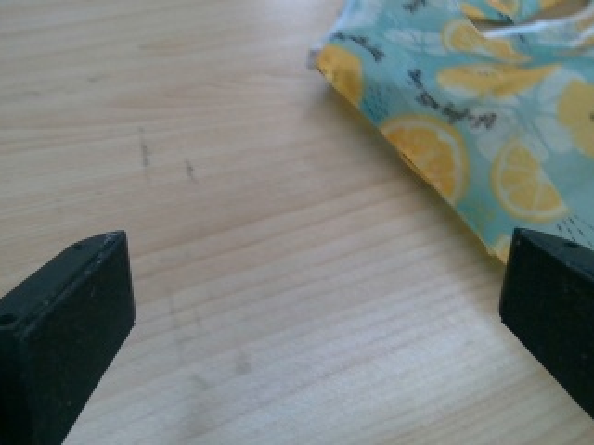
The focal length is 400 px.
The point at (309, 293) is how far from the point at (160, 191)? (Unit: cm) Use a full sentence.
In the real scene, the point at (160, 191) and the point at (309, 293) are separated by 8.8 cm, point to point.
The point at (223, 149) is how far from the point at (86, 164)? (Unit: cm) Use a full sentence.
In the real scene, the point at (86, 164) and the point at (223, 149) are separated by 7.1 cm, point to point.
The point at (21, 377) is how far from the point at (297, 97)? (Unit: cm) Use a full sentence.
In the real scene, the point at (297, 97) and the point at (21, 377) are separated by 21.1 cm, point to point.
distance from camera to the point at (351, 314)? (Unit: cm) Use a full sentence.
In camera coordinates, the point at (351, 314) has a depth of 16.3 cm.
